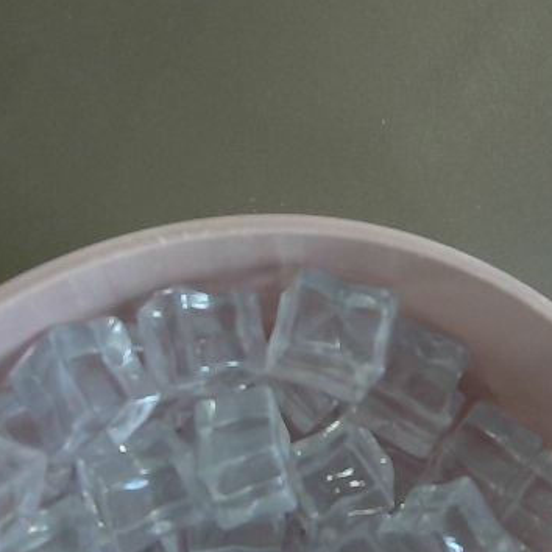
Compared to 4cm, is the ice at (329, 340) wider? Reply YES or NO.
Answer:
NO.
